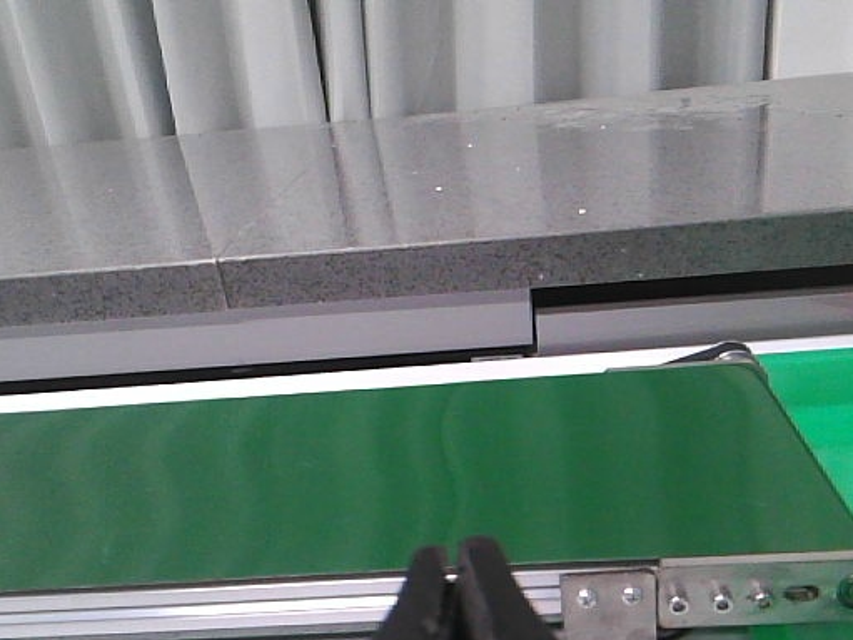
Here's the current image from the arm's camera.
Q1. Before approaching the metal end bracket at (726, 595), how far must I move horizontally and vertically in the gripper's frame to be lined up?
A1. 9.3 centimeters to the right, then 10.0 centimeters down

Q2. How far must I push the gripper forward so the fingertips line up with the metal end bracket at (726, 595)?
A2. about 14.7 centimeters

